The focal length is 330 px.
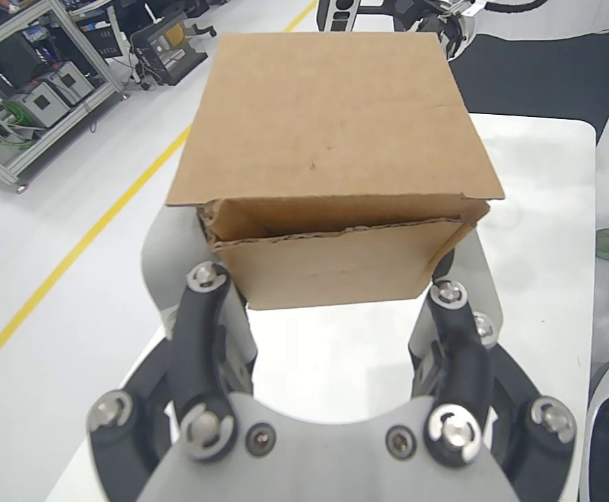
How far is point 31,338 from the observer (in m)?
1.64

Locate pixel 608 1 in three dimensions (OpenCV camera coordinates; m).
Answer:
(0.311, -0.252, 0.265)

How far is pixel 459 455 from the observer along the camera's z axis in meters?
0.06

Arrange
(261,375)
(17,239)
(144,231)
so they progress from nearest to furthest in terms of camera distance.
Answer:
(261,375)
(144,231)
(17,239)

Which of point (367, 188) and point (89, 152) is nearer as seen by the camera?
point (367, 188)

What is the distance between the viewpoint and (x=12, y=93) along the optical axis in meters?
2.52

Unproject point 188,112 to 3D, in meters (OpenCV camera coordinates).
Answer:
(-0.862, -1.023, 2.385)

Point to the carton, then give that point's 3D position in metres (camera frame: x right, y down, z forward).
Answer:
(328, 119), at (0.007, -0.037, 0.090)

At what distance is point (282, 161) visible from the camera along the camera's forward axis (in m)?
0.08

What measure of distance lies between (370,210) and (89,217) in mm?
2358

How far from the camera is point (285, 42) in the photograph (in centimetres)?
11.0

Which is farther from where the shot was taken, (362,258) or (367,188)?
(362,258)

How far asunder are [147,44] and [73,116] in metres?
0.83

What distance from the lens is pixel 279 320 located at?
1.715 ft

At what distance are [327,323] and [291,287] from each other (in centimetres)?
38.9

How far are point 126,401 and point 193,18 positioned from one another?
15.615 ft

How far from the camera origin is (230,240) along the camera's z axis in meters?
0.09

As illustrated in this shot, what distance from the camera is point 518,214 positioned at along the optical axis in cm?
47.2
